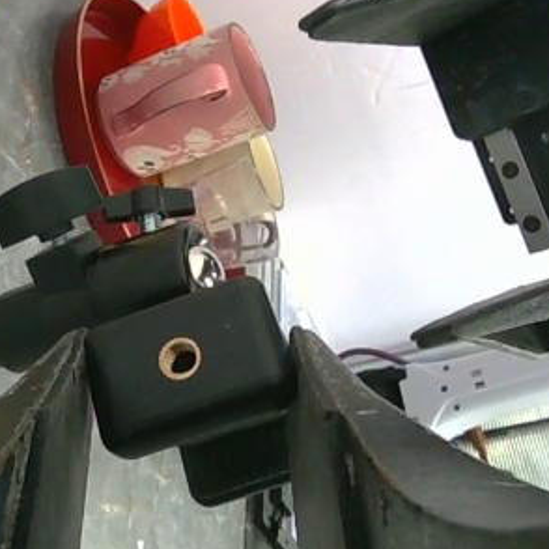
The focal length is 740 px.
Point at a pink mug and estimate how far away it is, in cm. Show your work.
Position in the image: (195, 101)
Edges: (162, 50), (205, 156)
Apparent size = sqrt((205 - 162)^2 + (156 - 50)^2) = 114 px
True size: about 8.4 cm
Distance from the camera = focal length * true size / apparent size = 740 * 8.4 / 114 = 54.5 cm
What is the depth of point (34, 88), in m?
0.49
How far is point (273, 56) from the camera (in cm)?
78.1
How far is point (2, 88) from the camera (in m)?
0.46
